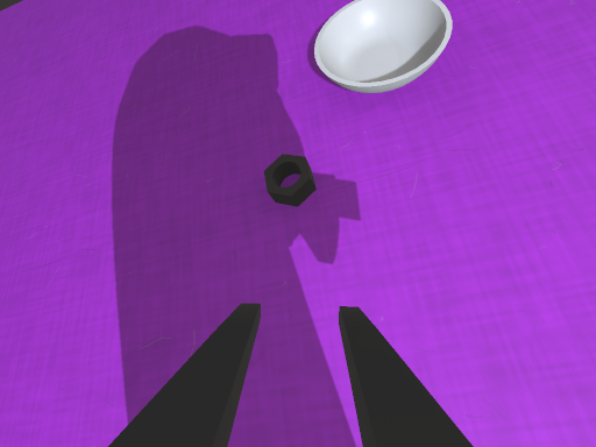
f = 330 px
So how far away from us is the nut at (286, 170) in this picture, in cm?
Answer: 19.8 centimeters.
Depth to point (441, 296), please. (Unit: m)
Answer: 0.152 meters.
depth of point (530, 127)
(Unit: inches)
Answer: 6.8 inches.
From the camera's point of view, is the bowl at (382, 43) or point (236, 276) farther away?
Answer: The bowl at (382, 43).
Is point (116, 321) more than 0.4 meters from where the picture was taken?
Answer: No.
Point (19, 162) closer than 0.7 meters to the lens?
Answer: Yes.
